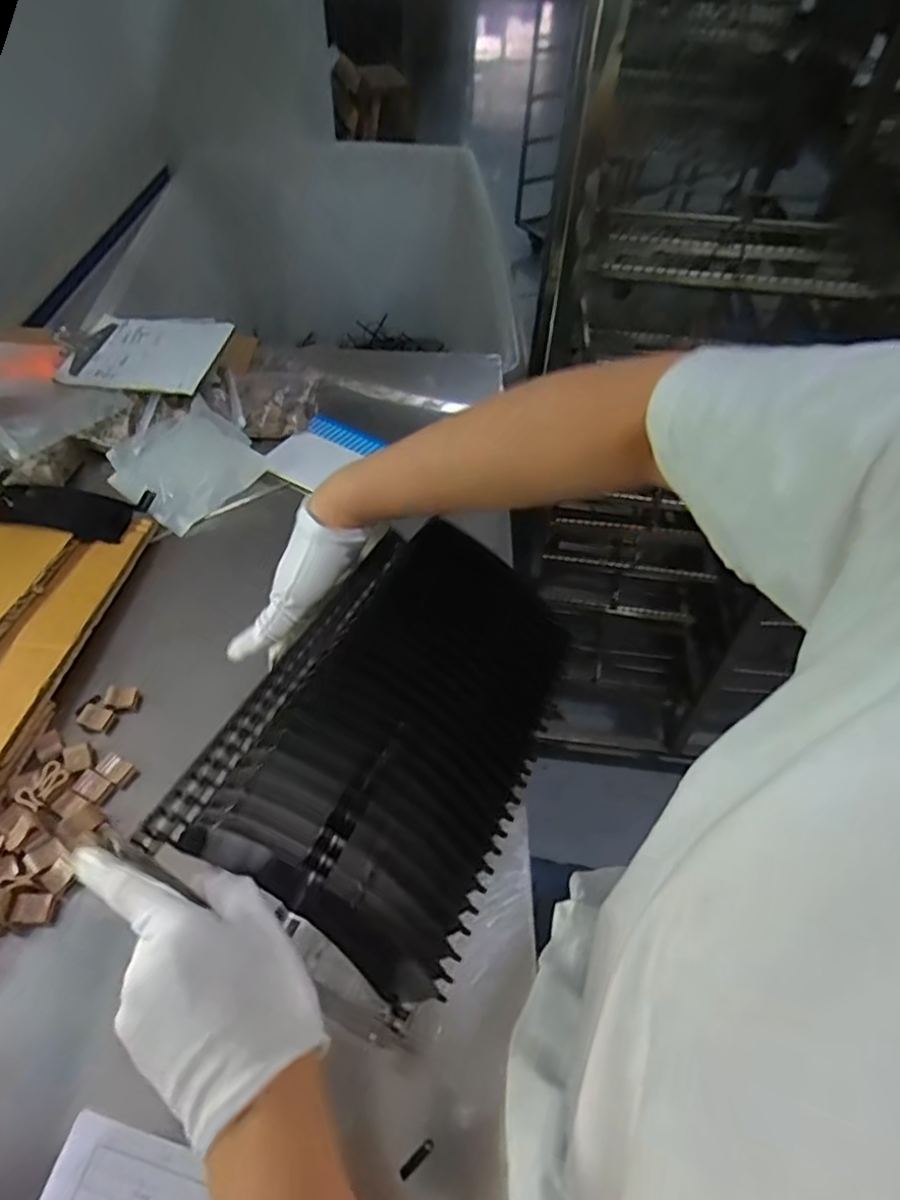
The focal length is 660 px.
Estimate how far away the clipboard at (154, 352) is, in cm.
90.1
